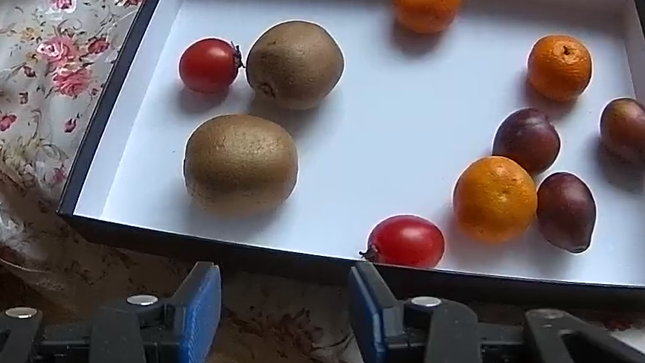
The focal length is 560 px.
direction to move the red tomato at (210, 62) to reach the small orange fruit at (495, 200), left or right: right
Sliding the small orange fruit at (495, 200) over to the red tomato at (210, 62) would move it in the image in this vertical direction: up.
